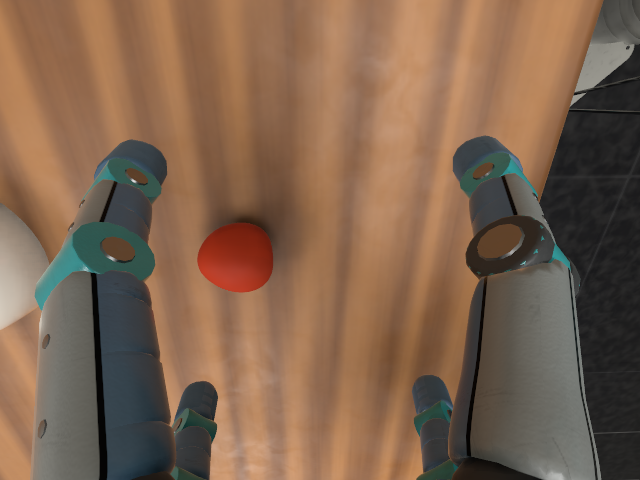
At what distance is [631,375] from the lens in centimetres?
161.7

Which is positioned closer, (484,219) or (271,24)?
(484,219)

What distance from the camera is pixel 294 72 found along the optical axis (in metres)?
0.212

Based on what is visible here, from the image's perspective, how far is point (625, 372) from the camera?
1606mm

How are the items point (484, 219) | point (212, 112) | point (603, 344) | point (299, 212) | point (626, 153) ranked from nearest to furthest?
1. point (484, 219)
2. point (212, 112)
3. point (299, 212)
4. point (626, 153)
5. point (603, 344)

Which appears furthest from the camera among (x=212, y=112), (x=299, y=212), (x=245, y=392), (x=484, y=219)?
(x=245, y=392)

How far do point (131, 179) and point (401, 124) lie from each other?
19.6 cm

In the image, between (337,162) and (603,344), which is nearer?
(337,162)

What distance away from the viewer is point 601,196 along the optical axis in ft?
3.859

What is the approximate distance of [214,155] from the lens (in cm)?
23.5

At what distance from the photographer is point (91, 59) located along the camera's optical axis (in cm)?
20.5

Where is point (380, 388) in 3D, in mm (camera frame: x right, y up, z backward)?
(67, -163, -352)

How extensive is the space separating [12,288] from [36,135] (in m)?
0.116

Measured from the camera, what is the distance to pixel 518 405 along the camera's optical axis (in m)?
0.042

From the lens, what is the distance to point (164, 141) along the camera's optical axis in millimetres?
229

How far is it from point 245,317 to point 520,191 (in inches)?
10.72

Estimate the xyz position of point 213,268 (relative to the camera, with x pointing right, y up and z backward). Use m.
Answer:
(-0.073, -0.019, -0.218)

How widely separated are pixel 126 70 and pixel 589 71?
1004 mm

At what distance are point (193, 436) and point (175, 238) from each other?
18.0 centimetres

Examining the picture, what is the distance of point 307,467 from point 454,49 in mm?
479

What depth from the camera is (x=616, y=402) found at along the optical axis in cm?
170.9

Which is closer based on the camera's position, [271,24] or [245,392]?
[271,24]

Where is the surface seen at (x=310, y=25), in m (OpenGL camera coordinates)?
(-0.006, 0.135, -0.201)
